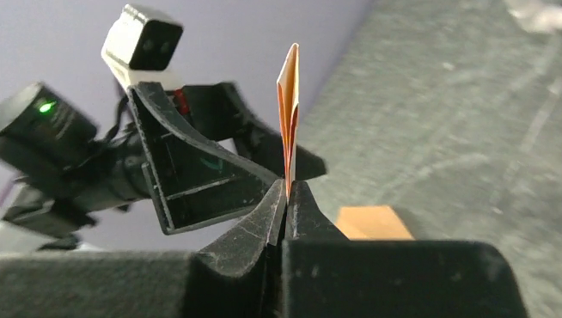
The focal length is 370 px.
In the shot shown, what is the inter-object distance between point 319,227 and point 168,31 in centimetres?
24.3

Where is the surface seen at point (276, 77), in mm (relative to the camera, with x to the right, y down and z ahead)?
(-10, -183, 834)

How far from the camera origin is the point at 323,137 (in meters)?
0.767

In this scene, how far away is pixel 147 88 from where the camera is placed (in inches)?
9.48

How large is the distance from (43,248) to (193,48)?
1.564 ft

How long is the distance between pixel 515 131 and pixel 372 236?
23.7 centimetres

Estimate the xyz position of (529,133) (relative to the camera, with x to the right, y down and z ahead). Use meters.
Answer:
(0.294, -0.030, 0.418)

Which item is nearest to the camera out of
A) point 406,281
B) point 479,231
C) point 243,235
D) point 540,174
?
point 406,281

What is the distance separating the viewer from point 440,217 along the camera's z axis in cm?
46.7

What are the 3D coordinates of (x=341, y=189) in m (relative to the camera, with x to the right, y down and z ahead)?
(0.106, 0.053, 0.647)

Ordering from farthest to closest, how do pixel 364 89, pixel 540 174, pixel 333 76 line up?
pixel 333 76 → pixel 364 89 → pixel 540 174

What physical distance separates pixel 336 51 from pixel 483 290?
2.930ft

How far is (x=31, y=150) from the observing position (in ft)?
0.883

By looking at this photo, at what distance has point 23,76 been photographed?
2.178 ft

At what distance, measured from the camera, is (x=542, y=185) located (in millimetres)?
383

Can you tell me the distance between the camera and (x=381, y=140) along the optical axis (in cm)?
61.9

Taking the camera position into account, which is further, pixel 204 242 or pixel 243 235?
pixel 204 242

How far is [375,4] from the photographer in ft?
2.746

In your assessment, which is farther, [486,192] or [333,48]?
[333,48]

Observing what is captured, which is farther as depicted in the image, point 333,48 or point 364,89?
point 333,48

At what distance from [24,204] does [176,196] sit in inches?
7.11

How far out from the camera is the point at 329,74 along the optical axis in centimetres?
86.1

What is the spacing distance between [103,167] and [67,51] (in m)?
0.484
